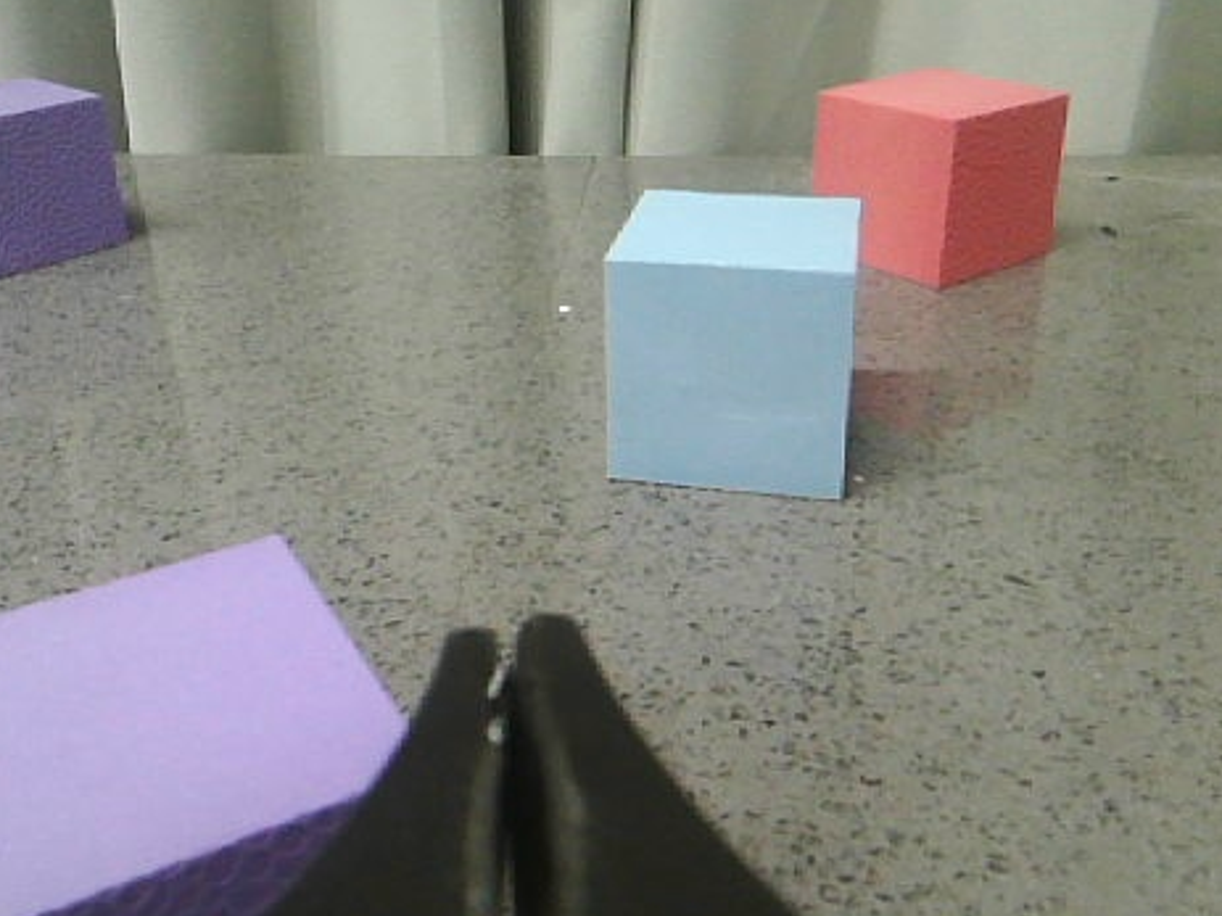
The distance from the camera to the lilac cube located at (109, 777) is 6.1 inches.
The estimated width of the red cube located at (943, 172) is 3.3 inches.
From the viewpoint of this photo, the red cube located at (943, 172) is 17.2 inches away.
